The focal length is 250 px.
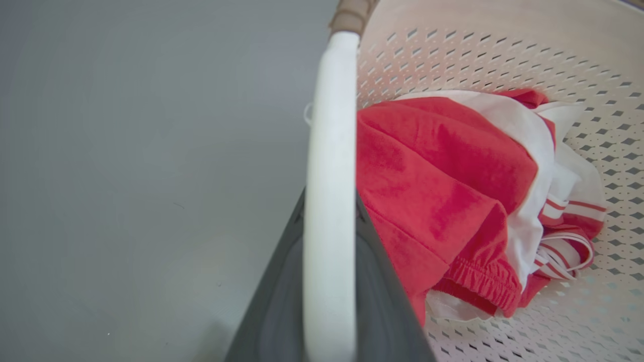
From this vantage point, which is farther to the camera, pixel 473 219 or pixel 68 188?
pixel 68 188

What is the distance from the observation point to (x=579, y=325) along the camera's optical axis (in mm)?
175

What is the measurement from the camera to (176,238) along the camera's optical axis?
0.192 metres

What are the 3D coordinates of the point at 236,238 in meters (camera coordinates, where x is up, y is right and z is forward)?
(-0.054, -0.070, 0.203)

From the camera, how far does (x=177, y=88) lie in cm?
20.1

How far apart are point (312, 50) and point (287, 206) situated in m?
0.150

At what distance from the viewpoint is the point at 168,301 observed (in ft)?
0.613

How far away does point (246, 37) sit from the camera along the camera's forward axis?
21.8cm

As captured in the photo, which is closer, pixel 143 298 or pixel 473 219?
pixel 473 219

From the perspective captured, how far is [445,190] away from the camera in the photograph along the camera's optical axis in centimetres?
13.6

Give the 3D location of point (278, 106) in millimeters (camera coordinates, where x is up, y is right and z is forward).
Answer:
(60, -38, 222)

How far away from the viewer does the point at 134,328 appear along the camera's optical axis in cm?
18.0

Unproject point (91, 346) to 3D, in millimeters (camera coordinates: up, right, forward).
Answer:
(-132, -173, 171)

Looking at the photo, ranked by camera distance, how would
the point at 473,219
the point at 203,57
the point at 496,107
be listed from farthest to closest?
1. the point at 203,57
2. the point at 496,107
3. the point at 473,219

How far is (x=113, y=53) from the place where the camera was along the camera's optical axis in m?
0.191

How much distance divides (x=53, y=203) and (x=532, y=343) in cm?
37.9

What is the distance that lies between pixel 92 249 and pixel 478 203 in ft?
0.874

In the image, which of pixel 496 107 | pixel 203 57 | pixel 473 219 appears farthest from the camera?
pixel 203 57

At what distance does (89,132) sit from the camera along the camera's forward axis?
18.3cm

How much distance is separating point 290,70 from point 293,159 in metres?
0.084

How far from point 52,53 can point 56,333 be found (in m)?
0.217

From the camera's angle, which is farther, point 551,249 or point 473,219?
point 551,249

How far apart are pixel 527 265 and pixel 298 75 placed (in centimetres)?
23.9
